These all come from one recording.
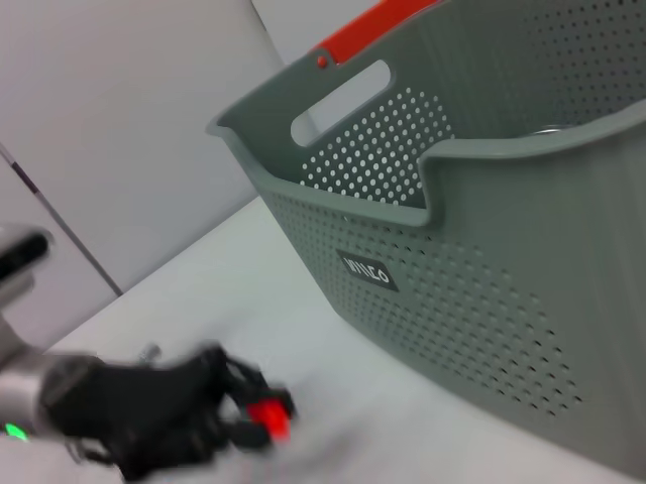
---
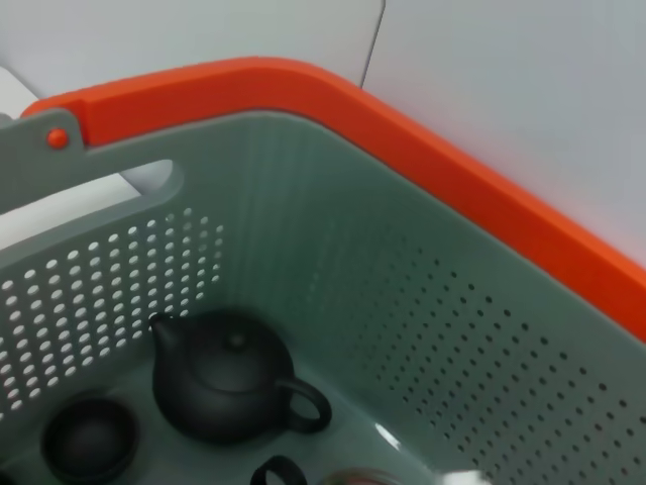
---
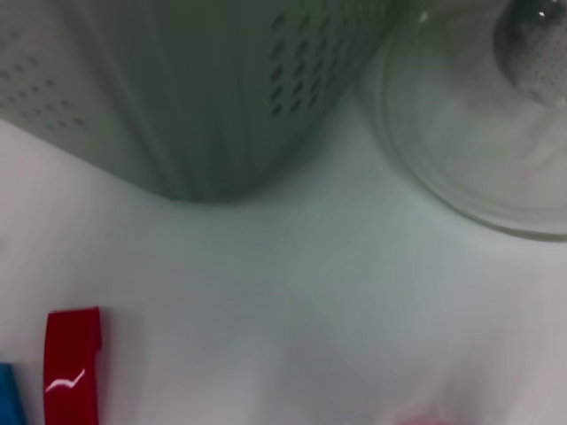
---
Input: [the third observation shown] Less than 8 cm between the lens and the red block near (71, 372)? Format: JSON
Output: {"result": false}
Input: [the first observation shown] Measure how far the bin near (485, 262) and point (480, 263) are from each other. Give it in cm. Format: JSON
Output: {"result_cm": 0.3}
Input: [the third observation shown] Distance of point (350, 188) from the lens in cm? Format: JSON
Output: {"result_cm": 22.2}
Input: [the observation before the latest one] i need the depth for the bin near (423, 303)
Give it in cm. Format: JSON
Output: {"result_cm": 32.1}
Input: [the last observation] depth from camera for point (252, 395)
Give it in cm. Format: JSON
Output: {"result_cm": 19.5}
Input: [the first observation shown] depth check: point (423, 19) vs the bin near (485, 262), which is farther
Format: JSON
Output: {"result": "point (423, 19)"}
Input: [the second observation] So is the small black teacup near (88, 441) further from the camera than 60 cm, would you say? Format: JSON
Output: {"result": false}
